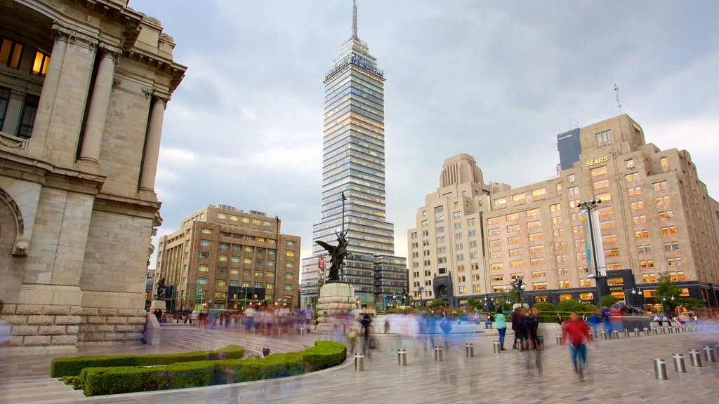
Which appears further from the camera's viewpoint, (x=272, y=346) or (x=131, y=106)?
(x=131, y=106)

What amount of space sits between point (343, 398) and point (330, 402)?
20.1 inches

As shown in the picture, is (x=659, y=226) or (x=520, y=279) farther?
(x=659, y=226)

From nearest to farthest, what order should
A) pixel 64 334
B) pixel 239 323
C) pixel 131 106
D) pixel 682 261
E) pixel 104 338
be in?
pixel 64 334 → pixel 104 338 → pixel 131 106 → pixel 239 323 → pixel 682 261

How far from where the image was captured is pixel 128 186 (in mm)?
25500

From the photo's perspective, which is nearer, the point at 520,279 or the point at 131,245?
the point at 131,245

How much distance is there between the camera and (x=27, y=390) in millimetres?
9430

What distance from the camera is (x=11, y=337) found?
16.8m

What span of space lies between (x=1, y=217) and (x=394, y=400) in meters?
19.8

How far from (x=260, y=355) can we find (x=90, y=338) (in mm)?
10828

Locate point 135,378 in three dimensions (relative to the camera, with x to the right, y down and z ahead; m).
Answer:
(-5.21, 4.10, 9.09)

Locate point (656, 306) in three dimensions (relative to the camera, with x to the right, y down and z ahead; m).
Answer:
(52.94, 18.61, 69.81)

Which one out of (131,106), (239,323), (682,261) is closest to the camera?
(131,106)

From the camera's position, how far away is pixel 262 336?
79.6 feet

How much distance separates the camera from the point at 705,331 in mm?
31047

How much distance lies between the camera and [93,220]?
2342cm

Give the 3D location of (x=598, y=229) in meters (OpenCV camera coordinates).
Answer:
(35.98, 4.07, 58.88)

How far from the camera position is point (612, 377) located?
11156 mm

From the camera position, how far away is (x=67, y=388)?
9750mm

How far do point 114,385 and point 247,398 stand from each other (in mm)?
3129

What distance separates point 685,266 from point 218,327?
79.8m

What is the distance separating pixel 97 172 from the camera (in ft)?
69.5

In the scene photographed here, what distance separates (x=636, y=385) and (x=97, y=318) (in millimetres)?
25145
